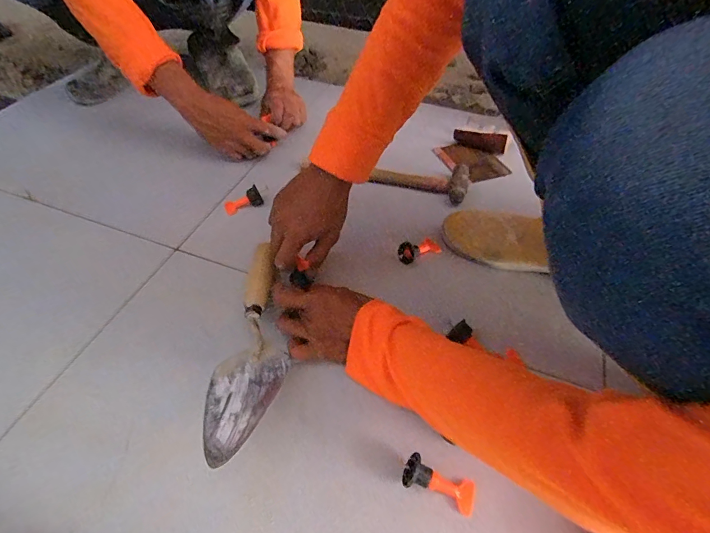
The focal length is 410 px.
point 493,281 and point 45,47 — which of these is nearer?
point 493,281

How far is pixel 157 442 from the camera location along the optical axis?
42.6 cm

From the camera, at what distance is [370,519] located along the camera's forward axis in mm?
388

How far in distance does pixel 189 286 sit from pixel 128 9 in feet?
1.579

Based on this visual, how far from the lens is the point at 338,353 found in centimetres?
47.8

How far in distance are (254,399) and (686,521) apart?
13.50 inches

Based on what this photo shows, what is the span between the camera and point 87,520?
1.216 ft

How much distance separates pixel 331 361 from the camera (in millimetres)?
475

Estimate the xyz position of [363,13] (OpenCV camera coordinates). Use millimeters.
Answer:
(25, -754, 1213)

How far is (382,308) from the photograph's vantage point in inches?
18.20

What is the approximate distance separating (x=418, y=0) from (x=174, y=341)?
0.477m

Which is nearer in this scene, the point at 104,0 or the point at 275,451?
the point at 275,451

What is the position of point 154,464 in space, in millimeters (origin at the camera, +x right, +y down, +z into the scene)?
(-206, 203, 409)

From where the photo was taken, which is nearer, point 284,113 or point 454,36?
point 454,36

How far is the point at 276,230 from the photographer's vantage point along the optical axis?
1.596ft

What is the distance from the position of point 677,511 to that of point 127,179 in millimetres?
877

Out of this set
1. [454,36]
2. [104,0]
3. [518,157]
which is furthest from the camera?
[518,157]

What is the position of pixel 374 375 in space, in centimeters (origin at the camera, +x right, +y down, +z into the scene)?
(2.0, 11.7, 43.9)

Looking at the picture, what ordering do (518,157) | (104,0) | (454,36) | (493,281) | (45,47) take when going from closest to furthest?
(454,36) < (493,281) < (104,0) < (518,157) < (45,47)

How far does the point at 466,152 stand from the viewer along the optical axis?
0.787 m

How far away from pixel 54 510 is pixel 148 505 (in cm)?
8.7

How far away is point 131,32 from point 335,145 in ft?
1.540

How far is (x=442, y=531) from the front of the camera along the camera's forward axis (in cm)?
38.2
